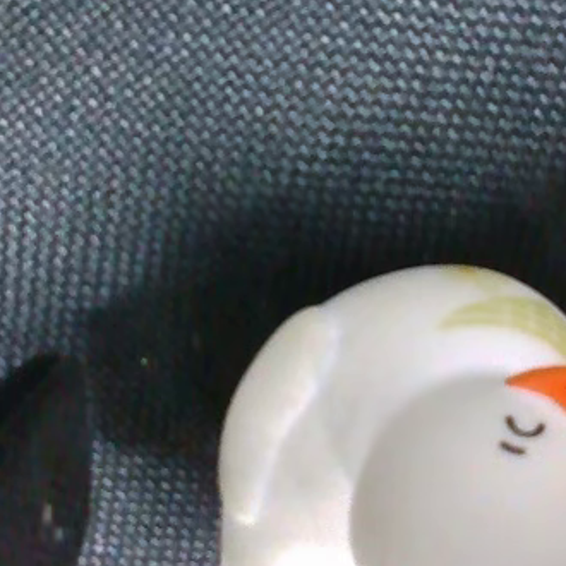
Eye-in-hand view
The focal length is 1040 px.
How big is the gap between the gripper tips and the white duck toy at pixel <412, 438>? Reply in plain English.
2.2 cm from the fingertips.
